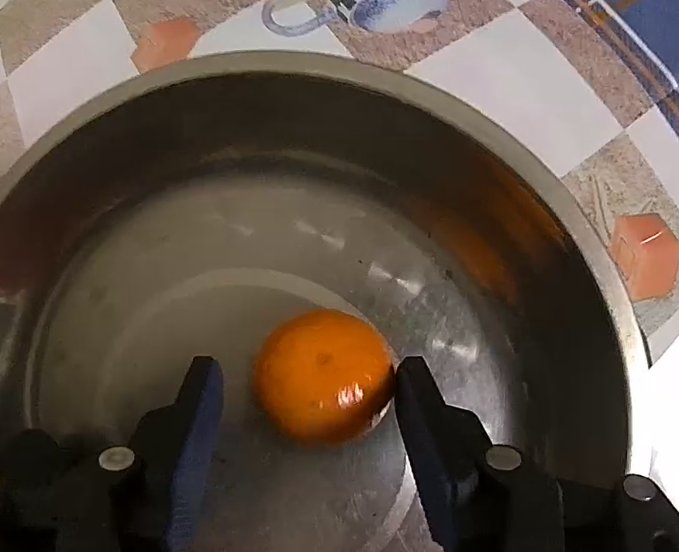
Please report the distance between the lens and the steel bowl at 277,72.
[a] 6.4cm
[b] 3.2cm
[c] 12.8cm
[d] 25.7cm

[c]

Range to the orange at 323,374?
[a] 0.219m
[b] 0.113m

[b]

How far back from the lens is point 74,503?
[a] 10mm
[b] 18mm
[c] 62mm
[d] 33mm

[c]

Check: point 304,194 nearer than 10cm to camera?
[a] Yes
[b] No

[b]

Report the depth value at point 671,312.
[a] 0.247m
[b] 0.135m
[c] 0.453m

[b]

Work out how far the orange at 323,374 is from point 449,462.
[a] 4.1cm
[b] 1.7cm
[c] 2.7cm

[a]

